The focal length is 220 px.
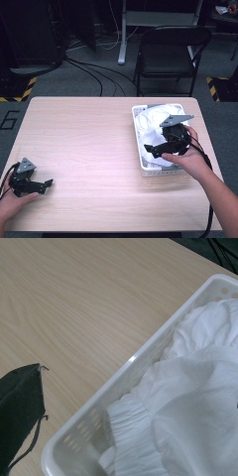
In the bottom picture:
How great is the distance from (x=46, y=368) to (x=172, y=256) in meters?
0.331

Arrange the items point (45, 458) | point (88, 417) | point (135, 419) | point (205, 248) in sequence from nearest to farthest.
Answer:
point (45, 458) → point (88, 417) → point (135, 419) → point (205, 248)

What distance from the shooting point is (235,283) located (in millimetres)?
269

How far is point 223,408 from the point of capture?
155mm

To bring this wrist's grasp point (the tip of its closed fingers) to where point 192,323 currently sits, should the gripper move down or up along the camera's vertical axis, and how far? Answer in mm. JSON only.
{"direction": "up", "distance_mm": 43}

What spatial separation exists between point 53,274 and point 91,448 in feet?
1.004

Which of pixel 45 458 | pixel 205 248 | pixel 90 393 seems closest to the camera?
pixel 45 458

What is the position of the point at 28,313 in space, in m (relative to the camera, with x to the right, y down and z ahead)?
(-0.144, -0.070, 0.342)

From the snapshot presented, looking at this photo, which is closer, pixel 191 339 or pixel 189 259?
pixel 191 339

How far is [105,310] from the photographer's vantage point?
0.350 meters

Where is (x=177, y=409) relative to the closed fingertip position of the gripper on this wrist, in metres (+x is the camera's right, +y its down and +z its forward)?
(0.041, 0.039, 0.074)

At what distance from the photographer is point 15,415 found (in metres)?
0.068

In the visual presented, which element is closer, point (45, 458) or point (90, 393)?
point (45, 458)

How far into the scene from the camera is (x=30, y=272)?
394mm

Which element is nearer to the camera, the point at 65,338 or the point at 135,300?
the point at 65,338

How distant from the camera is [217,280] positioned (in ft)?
0.896

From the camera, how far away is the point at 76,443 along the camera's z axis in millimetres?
204

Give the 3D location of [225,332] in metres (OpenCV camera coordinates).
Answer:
(0.101, -0.023, 0.204)

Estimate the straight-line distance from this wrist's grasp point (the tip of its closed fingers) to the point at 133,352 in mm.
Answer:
196

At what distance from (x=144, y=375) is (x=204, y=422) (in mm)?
101

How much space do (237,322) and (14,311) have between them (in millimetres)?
314

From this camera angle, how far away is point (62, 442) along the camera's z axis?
0.174m

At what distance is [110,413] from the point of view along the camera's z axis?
8.10 inches

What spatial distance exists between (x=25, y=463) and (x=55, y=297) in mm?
250

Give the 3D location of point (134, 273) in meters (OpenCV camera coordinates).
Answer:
(0.029, -0.156, 0.399)

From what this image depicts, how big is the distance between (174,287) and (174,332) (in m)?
0.165

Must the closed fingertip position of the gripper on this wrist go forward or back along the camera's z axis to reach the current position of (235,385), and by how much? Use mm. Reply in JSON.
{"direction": "forward", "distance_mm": 43}
